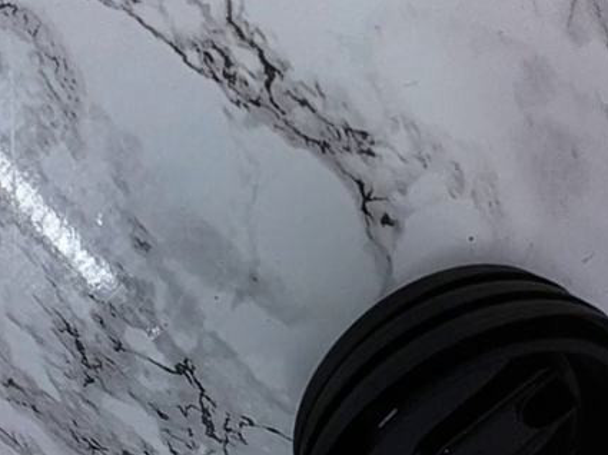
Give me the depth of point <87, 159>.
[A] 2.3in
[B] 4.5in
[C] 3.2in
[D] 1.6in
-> [B] 4.5in
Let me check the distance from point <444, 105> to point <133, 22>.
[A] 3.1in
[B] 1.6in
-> [A] 3.1in
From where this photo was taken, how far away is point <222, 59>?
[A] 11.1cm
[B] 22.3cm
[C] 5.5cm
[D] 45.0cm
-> [A] 11.1cm
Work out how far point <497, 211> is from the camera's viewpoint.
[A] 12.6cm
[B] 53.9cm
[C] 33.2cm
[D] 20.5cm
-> [A] 12.6cm
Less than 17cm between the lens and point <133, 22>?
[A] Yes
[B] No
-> [A] Yes
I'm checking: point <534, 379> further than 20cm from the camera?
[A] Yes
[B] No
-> [B] No
